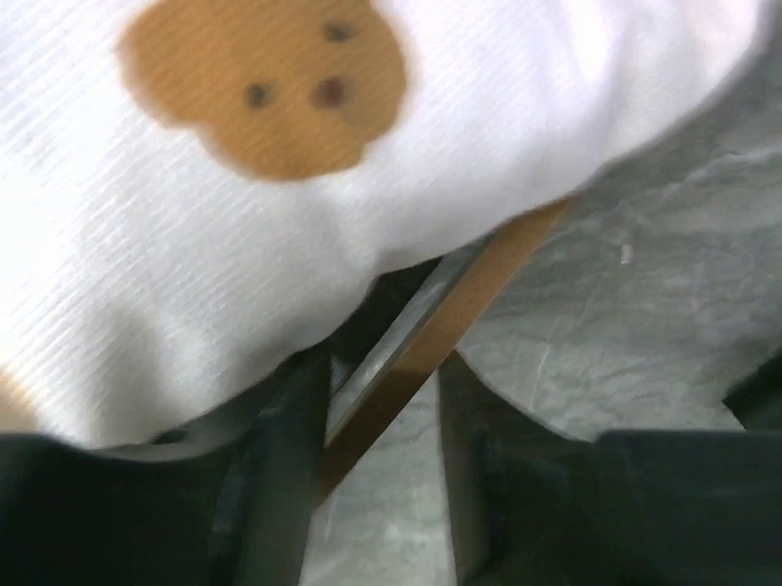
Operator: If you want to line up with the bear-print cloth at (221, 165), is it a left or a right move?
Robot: left
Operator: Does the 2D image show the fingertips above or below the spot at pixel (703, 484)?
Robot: above
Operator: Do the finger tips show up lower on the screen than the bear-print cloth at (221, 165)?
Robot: yes
